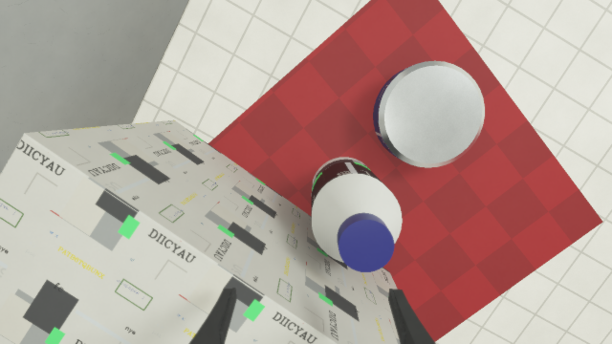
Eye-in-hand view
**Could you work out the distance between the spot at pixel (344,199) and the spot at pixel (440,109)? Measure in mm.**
Approximately 125 mm

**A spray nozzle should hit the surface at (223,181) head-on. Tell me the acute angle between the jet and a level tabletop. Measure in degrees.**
Approximately 0°

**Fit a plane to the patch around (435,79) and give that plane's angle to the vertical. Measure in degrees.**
Approximately 90°

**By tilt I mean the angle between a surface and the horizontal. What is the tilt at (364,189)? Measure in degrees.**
Approximately 60°

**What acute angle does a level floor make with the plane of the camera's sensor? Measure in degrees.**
Approximately 10°

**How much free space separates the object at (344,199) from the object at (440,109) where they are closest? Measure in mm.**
Approximately 23 mm

